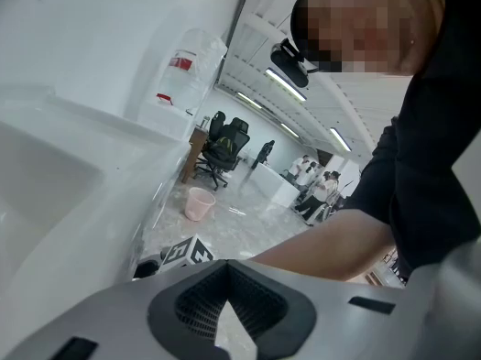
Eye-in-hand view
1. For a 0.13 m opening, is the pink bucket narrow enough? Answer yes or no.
no
